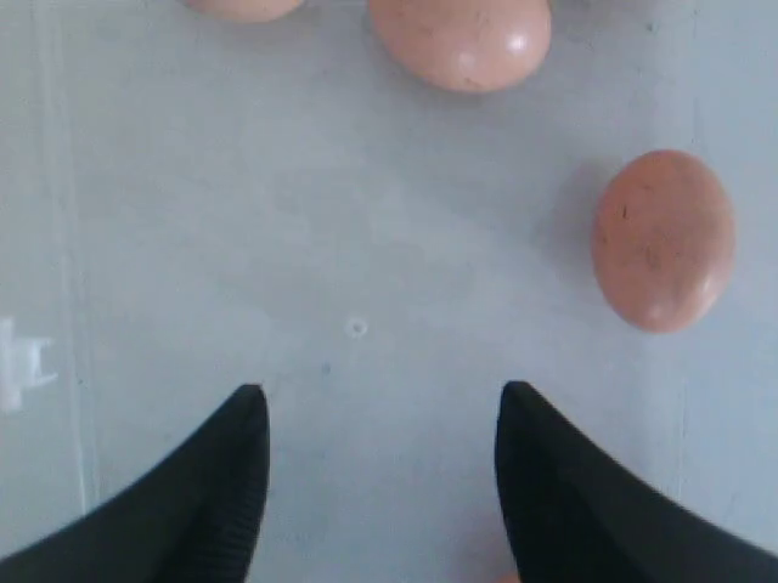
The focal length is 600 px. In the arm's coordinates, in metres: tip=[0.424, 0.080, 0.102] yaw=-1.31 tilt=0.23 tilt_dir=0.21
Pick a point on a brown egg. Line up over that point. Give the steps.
Brown egg: pixel (663, 237)
Going straight down, the gripper lands at: (378, 314)
Error right in the picture ≈ 0.086 m
Error up in the picture ≈ 0.034 m
Picture right, in the arm's axes = (cos(yaw), sin(yaw)) = (cos(-1.31), sin(-1.31)) = (0.258, -0.966)
Picture up, in the arm's axes = (-sin(yaw), cos(yaw)) = (0.966, 0.258)
Move = error right × picture right + error up × picture up = 0.086 × (0.258, -0.966) + 0.034 × (0.966, 0.258) = (0.055, -0.074) m
Goal = tip + move = (0.424, 0.080) + (0.055, -0.074) = (0.479, 0.006) m
Length of the move = √(0.055² + (-0.074)²) = 0.092 m
Lined up before the move (within 0.02 m)? 0.092 ≥ 0.02, so no
